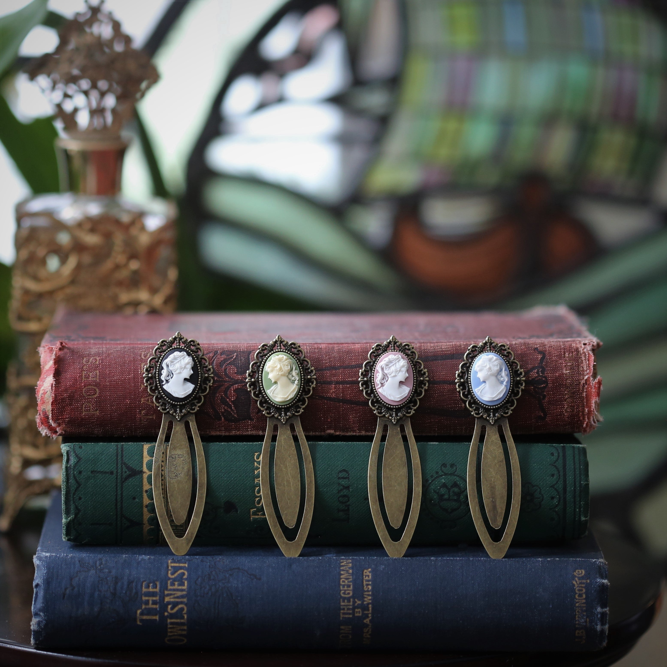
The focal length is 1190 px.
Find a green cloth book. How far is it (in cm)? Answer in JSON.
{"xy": [338, 495], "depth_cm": 40.7}
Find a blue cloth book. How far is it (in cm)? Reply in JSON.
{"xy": [316, 599], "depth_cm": 39.9}
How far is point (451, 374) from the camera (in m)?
0.410
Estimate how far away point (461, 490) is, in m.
0.408
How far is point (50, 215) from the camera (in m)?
0.521
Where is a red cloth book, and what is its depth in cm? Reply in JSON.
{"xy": [337, 358], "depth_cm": 41.0}
